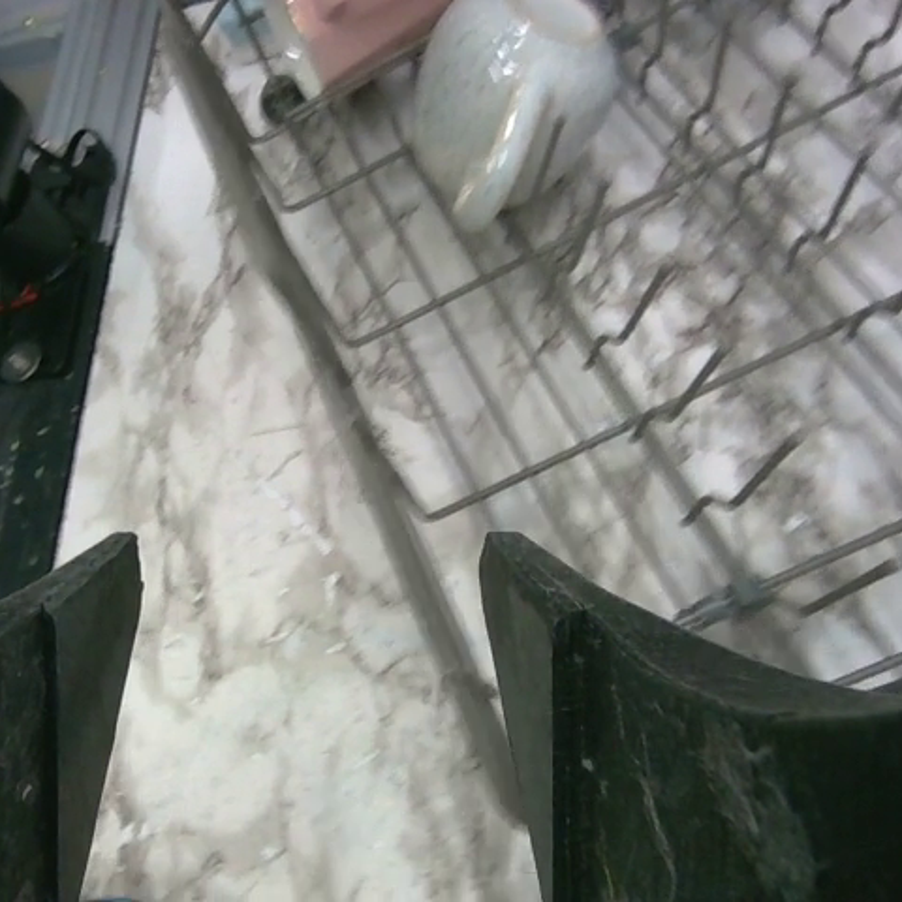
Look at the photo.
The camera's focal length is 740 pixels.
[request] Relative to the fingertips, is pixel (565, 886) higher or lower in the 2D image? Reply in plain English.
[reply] Pixel (565, 886) is lower in the 2D image.
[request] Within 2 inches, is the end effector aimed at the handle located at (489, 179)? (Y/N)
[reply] N
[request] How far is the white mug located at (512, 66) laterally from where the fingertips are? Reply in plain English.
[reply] The lateral shift required before the jaws line up with the white mug located at (512, 66) is 8.5 centimeters right.
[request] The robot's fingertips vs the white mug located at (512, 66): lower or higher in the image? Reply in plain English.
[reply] In the image, the robot's fingertips appear lower than the white mug located at (512, 66).
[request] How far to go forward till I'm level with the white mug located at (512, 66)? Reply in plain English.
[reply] Looking down the gripper's axis, the fingertips are behind the white mug located at (512, 66) by 26.0 centimeters.
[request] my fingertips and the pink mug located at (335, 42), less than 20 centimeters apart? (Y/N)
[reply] N
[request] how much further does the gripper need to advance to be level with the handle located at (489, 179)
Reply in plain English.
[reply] The axial distance from the jaws to the handle located at (489, 179) is 23.3 centimeters.
